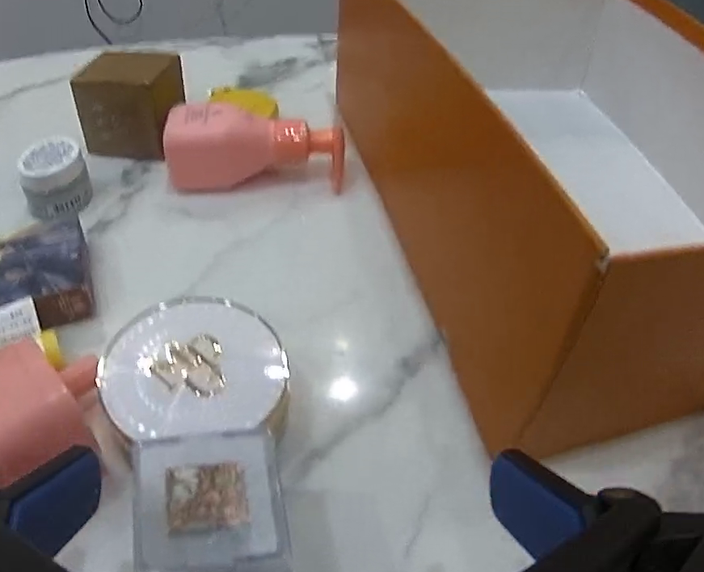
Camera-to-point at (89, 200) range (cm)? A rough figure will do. 34
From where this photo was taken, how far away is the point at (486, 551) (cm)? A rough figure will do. 21
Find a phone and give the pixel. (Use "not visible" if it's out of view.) not visible
